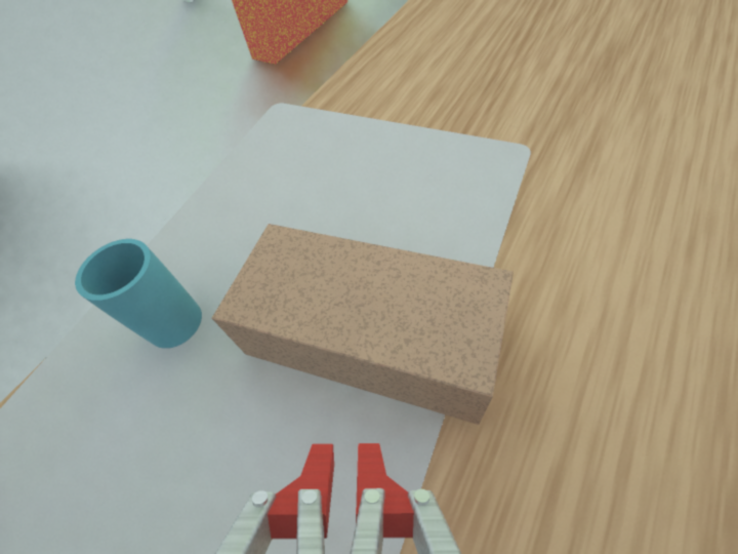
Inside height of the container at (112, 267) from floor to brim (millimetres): 67
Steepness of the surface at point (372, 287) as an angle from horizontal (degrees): 0
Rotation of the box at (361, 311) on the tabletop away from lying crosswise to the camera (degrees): 19
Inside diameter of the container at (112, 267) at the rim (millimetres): 38
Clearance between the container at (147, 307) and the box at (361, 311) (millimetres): 43
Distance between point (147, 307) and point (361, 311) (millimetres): 132
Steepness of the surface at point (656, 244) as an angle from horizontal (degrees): 0
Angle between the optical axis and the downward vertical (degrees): 34
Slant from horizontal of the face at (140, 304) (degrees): 89
